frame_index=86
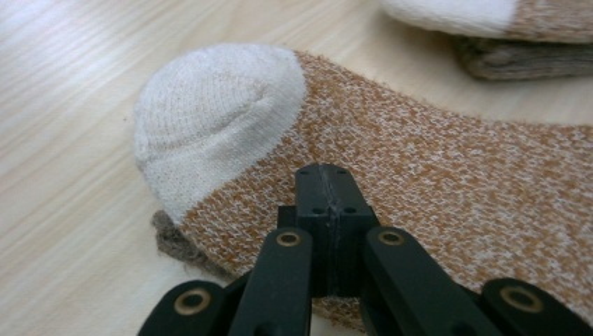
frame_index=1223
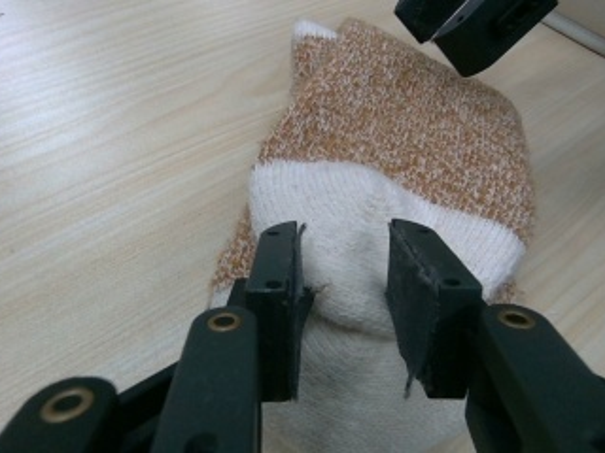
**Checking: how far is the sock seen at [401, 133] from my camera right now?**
approx. 0.171 metres

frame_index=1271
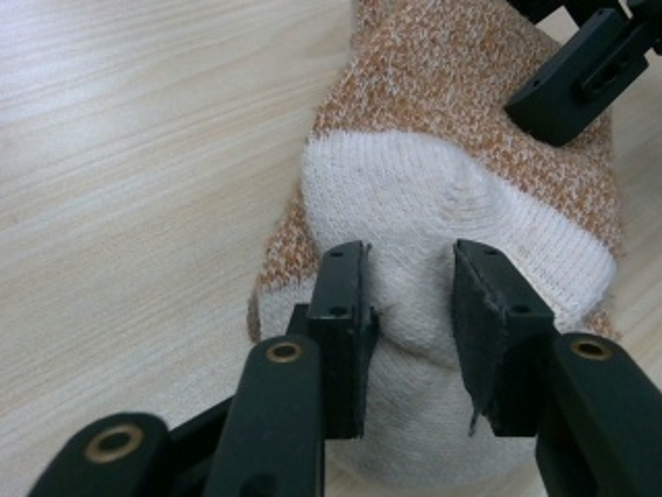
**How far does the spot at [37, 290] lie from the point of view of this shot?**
approx. 0.148 metres

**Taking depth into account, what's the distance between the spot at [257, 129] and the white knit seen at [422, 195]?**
approx. 0.106 metres

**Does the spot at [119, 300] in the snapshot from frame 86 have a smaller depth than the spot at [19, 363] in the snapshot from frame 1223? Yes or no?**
yes

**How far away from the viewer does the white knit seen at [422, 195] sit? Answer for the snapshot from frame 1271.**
approx. 0.112 metres

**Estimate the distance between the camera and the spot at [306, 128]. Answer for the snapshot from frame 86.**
approx. 0.129 metres

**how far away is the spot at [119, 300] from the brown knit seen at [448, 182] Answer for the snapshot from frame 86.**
approx. 0.135 metres

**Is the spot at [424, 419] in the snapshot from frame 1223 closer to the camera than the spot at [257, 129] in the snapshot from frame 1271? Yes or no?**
yes

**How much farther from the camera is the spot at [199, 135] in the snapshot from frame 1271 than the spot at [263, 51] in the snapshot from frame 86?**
0.046 metres

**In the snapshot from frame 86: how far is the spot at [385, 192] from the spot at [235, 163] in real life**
approx. 0.058 metres

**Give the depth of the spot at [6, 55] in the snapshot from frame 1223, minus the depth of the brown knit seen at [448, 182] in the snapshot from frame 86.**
0.123 metres

